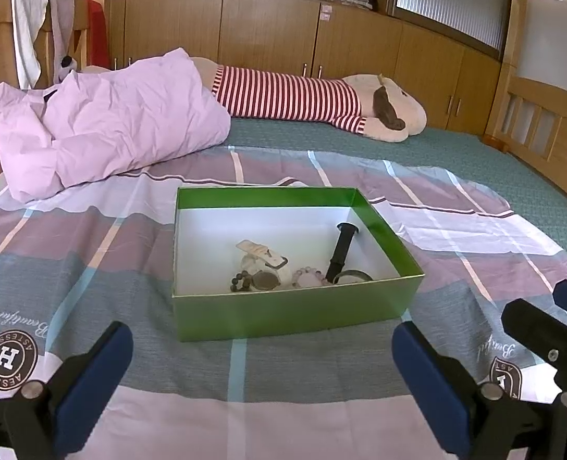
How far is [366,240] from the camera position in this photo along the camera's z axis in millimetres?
472

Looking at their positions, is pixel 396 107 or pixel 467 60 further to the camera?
pixel 467 60

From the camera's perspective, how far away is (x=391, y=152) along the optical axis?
93.6cm

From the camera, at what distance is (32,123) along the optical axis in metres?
0.46

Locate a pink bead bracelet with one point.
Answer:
(308, 277)

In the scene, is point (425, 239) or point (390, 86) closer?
point (425, 239)

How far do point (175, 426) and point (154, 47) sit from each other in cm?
125.5

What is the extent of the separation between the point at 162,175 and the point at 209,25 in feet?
2.62

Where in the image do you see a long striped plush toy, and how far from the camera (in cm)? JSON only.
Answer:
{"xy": [313, 99], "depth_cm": 103.2}

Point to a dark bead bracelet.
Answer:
(242, 282)

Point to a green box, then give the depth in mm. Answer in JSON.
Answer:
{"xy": [297, 314], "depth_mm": 319}

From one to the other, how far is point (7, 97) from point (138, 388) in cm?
62.5

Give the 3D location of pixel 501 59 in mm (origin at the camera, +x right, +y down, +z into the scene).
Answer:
(1202, -921, 1256)

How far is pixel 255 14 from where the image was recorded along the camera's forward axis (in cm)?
103.0

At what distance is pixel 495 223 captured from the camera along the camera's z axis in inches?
25.20

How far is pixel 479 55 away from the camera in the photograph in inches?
48.43

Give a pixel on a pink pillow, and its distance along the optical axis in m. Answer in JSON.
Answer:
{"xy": [103, 130], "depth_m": 0.539}

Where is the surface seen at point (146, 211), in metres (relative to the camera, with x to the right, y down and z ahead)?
(-0.222, -0.032, 0.489)

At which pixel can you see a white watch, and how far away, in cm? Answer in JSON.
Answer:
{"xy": [260, 255], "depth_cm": 35.7}

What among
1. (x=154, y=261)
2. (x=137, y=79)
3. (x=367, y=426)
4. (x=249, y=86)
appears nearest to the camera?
(x=367, y=426)

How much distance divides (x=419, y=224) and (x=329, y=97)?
64.6 centimetres

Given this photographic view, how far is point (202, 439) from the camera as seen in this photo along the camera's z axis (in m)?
0.23

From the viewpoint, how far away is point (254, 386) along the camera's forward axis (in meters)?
0.28
